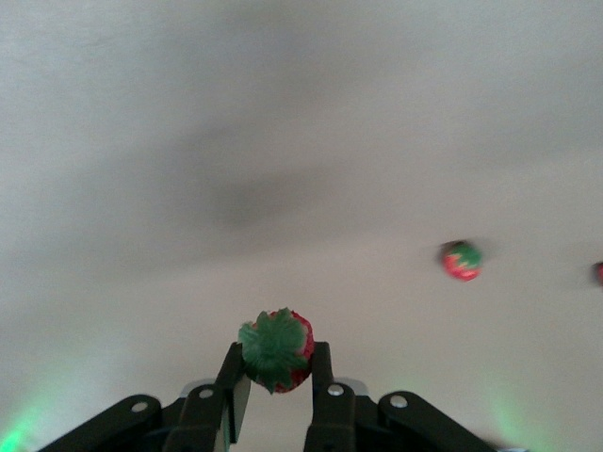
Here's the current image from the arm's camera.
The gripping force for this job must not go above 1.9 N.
Which is the more distant of pixel (515, 335) and pixel (357, 426)? Answer in a sentence.
I'd go with pixel (515, 335).

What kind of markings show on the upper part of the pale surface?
Soft, blurry grey shadows

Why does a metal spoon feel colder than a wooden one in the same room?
Metal conducts heat away from your hand faster than wood does.

From where this photo was taken, how far away is pixel (172, 430)? Measure in millimetres. Tell me briefly.
93 millimetres or so.

Pixel (361, 155) and the small red strawberry at (275, 351): distance? Measure in millimetres. Tell me briefly.
~186 millimetres

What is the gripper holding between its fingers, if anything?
It is holding a red strawberry with a green leafy top.

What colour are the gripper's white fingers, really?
Black

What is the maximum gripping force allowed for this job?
1.9 N

How far does the camera sit from the small red strawberry at (275, 351)? Measure in millimetres. Tell me briefly.
Depth: 140 millimetres.

